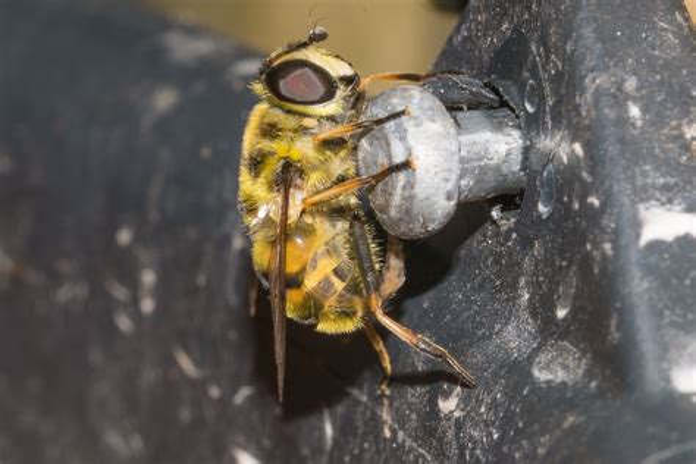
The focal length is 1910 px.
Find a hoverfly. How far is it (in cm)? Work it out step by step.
Position in the image: (316, 201)
Edges: (292, 43), (386, 378)
Size in the image = √((386 − 292)² + (378 − 43)²) = 348 px
Actual size ≈ 1.5 cm
Distance = focal length × actual size / size in the image = 1910 × 1.5 / 348 = 8.2 cm
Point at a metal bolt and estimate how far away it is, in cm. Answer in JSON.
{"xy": [438, 159], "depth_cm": 6.8}
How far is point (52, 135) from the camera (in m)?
0.105
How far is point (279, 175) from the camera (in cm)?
8.2
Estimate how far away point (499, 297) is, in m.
0.071
